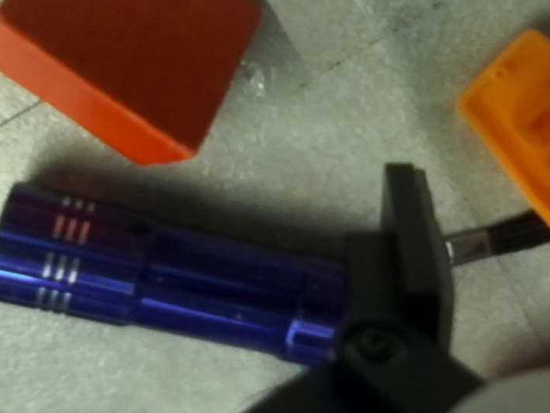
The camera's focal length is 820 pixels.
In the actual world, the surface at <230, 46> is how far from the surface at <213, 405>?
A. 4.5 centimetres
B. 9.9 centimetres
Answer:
B
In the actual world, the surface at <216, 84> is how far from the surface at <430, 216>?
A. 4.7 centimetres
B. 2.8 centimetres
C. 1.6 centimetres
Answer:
A
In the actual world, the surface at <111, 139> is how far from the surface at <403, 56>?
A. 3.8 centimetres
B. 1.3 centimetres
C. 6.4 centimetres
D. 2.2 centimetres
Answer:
C
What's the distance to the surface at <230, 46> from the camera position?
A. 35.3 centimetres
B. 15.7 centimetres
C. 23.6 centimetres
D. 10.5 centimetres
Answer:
B
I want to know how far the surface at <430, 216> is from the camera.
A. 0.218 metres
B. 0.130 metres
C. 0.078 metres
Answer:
B
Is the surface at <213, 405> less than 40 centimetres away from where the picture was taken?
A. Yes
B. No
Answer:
A
